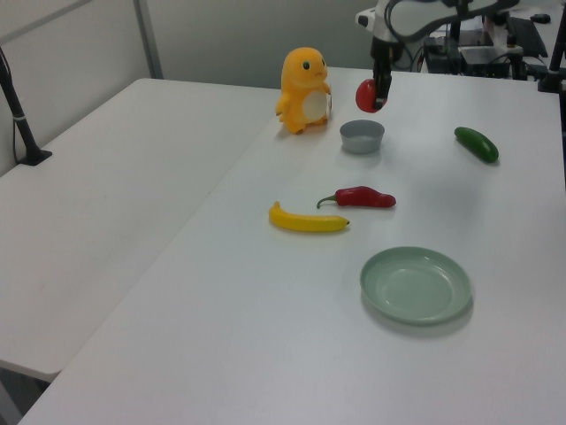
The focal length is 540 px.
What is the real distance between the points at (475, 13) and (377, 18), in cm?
26.3
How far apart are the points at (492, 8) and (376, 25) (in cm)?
29.6
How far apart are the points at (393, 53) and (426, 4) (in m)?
0.21
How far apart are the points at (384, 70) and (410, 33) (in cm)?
19.9
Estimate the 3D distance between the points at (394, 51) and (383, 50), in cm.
2.6
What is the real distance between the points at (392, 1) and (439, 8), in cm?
10.6
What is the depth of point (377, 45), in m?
1.24
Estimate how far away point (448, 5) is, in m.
1.00
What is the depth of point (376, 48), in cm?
124.5
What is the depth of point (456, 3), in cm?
99.4
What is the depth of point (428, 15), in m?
1.03
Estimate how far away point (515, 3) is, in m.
0.95
